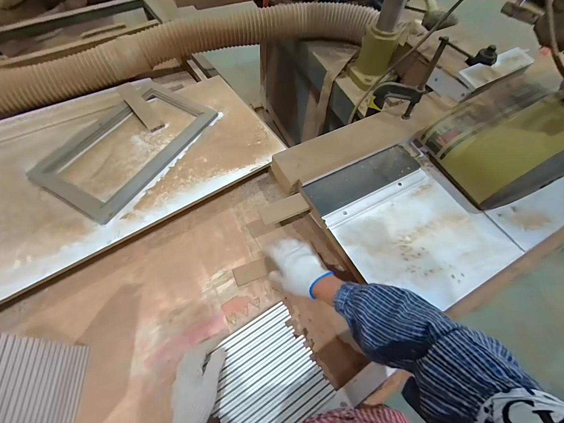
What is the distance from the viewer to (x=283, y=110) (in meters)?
1.643

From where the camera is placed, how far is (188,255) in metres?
0.647

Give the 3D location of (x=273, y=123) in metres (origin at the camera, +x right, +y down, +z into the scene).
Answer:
(-0.060, -0.595, 1.820)

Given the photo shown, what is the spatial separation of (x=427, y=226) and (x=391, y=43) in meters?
0.566

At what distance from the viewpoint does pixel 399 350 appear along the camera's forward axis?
0.366 m

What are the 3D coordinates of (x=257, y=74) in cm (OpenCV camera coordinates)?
(-18.4, -101.8, 201.3)

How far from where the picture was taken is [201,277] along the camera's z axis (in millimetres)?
623

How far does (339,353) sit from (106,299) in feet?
1.693

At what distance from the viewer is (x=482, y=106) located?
60.6 cm

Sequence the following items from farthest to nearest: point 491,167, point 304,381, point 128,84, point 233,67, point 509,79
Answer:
point 233,67 > point 128,84 > point 509,79 > point 491,167 > point 304,381

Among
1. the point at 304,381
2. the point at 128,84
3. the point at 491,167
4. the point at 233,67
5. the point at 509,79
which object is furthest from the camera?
the point at 233,67

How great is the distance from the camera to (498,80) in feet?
2.164

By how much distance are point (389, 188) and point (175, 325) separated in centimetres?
56.2

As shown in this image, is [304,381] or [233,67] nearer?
[304,381]

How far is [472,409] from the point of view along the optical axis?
0.241 metres

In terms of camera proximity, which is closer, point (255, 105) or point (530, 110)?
point (530, 110)

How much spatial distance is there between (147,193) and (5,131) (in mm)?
513

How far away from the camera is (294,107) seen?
1.492 metres

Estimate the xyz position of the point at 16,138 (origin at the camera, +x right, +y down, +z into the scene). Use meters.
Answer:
(-0.728, -0.200, 0.743)

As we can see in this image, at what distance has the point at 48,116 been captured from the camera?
2.643 feet

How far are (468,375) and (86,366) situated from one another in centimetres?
62.4

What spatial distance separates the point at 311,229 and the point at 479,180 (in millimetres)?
385

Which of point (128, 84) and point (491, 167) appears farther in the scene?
point (128, 84)
